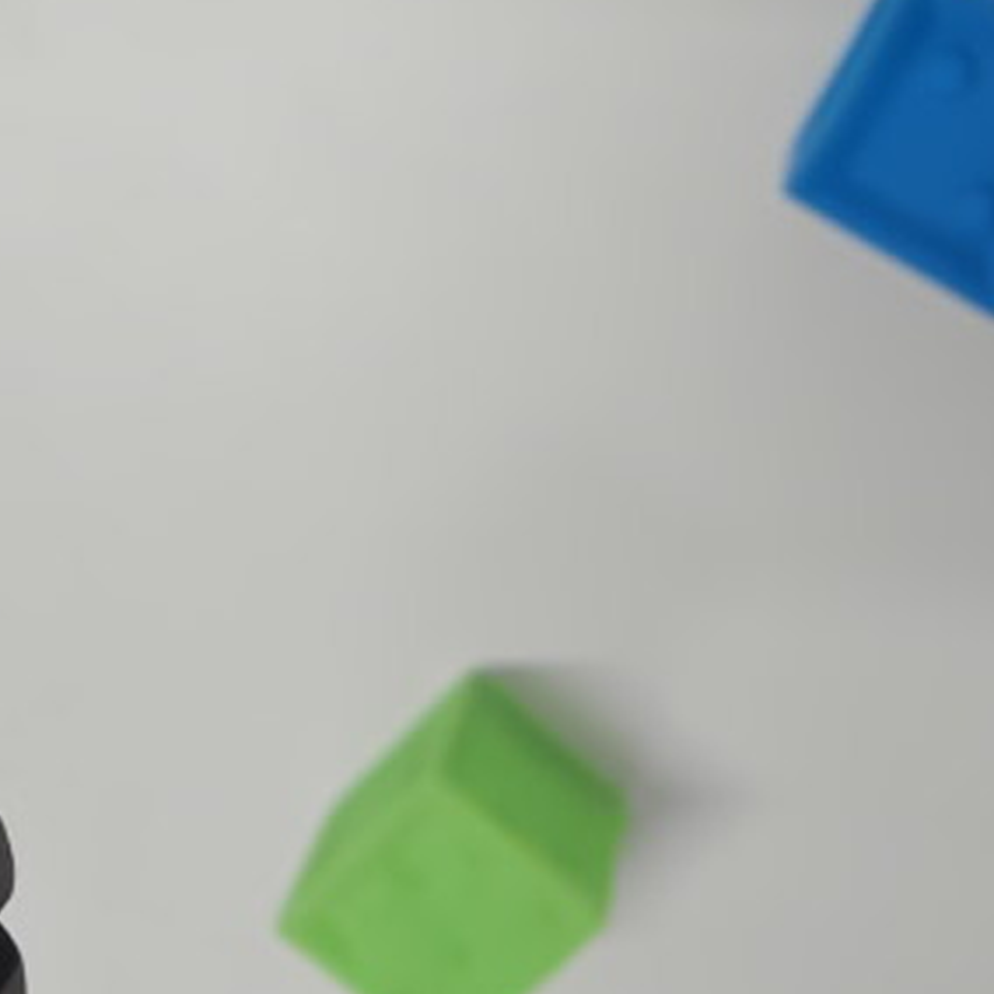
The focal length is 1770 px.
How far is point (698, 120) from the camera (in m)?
0.402
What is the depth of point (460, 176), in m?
0.407
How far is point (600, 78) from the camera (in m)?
0.400
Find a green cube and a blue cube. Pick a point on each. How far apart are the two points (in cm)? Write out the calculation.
Green cube: pixel (456, 866), depth: about 39.8 cm
Blue cube: pixel (967, 131), depth: about 35.3 cm
Offset in the image plane: about 19.2 cm
Depth offset = 39.8 - 35.3 = 4.5 cm
Distance = sqrt(offset in the image plane^2 + depth offset^2) = sqrt(19.2^2 + 4.5^2) = 19.7 cm
